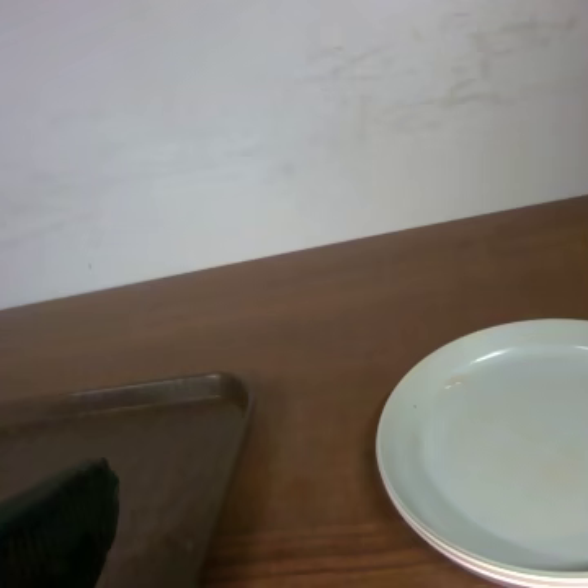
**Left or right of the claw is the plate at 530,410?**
right

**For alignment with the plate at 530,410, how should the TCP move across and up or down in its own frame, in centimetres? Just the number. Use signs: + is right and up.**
[10, -13]

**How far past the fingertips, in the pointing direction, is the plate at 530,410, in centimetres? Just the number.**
19

